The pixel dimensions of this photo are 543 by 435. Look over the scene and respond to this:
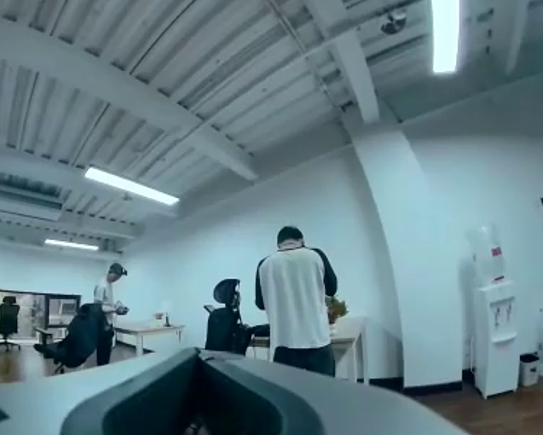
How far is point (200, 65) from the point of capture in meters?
1.609

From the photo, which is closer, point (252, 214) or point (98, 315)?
point (98, 315)

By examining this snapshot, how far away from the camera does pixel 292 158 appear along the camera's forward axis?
275.5cm

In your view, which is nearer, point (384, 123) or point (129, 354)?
point (384, 123)

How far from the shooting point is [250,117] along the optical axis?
231.9cm

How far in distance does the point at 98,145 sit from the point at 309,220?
2.637 meters

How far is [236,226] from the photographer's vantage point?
3.011m

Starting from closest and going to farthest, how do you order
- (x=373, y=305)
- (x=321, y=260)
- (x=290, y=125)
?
(x=321, y=260) < (x=373, y=305) < (x=290, y=125)

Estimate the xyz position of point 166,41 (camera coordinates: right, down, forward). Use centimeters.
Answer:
(-68.8, -139.6, 131.5)

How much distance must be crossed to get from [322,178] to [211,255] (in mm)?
1845

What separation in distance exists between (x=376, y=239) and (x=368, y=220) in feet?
0.656

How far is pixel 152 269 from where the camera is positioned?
3715mm

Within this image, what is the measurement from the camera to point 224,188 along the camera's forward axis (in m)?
3.177

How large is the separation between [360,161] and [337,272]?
114.7cm

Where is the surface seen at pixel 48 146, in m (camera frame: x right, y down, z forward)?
(-2.514, -0.952, 1.637)

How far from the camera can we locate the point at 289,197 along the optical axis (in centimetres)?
273.9

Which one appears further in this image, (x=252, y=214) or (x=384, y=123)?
(x=252, y=214)

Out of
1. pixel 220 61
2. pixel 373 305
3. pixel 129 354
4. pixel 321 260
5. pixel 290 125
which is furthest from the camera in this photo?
pixel 129 354

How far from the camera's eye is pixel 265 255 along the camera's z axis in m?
2.730

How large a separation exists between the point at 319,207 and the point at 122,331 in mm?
2793

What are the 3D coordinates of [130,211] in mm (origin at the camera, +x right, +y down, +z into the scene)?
(-2707, -164, 3640)

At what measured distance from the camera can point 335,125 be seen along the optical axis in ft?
8.457

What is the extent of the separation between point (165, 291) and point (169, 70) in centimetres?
340.5
